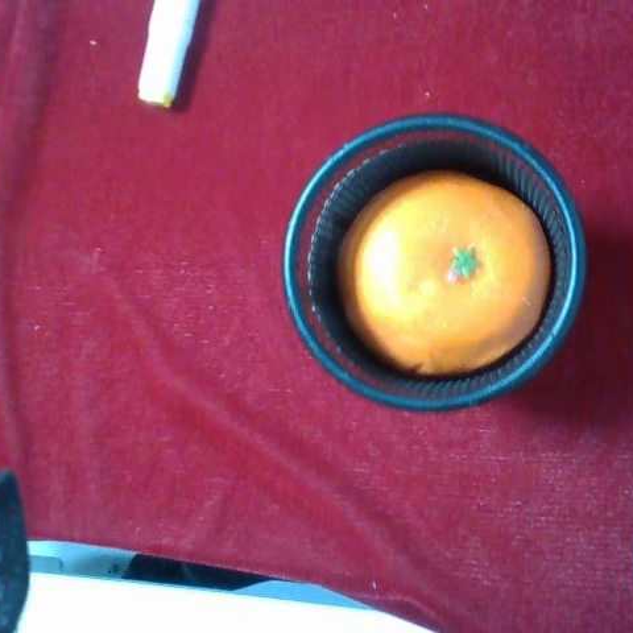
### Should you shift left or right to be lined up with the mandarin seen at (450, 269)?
Right

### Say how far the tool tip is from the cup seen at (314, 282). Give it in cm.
15.0cm

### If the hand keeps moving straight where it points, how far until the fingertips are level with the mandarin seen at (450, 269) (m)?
0.148m

